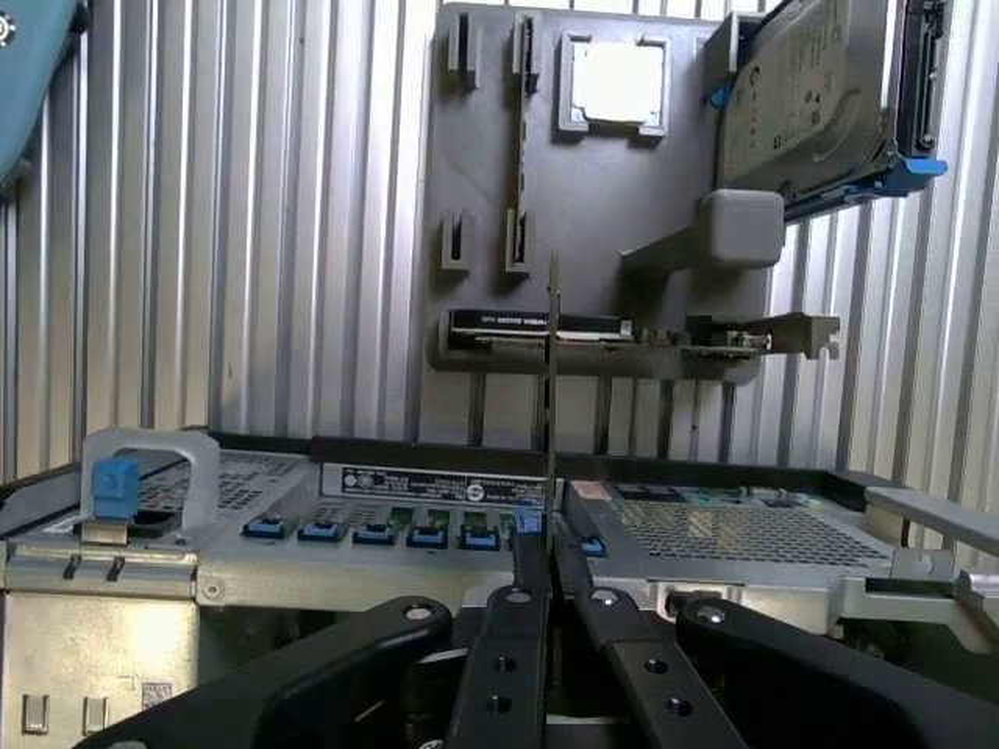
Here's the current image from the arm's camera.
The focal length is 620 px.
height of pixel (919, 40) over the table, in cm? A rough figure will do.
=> 16
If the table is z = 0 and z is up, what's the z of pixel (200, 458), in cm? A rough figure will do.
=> 14
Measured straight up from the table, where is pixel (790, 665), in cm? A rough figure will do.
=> 30
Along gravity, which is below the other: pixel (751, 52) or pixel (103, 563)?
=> pixel (751, 52)
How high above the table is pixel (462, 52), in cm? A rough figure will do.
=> 2
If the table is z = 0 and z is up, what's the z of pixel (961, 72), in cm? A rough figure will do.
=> 0
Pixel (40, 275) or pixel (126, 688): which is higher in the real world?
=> pixel (126, 688)
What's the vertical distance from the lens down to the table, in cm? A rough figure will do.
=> 38
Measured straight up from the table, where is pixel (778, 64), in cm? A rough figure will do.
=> 8
